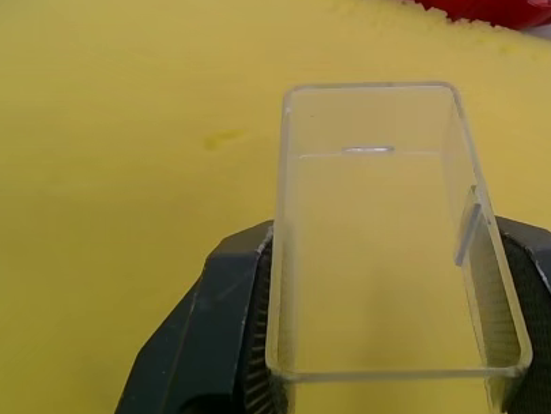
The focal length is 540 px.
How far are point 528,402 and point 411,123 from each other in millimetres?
66

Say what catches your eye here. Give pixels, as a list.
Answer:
- clear cover (378, 237)

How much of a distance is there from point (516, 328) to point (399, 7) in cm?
25.9

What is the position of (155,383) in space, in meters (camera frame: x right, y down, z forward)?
(-0.013, 0.020, 0.063)

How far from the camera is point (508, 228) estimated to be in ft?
0.268

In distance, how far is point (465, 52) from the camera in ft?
0.851

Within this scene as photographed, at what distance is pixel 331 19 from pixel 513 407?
22.8 cm

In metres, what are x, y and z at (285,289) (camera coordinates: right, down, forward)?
(0.002, 0.012, 0.079)

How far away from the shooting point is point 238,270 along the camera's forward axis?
0.075 meters

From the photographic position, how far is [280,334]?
73 millimetres

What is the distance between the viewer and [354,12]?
10.91 inches

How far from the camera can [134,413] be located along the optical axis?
0.061 metres

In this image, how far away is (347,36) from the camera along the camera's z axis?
256 millimetres

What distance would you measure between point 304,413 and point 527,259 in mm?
38

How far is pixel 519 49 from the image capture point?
0.268 m
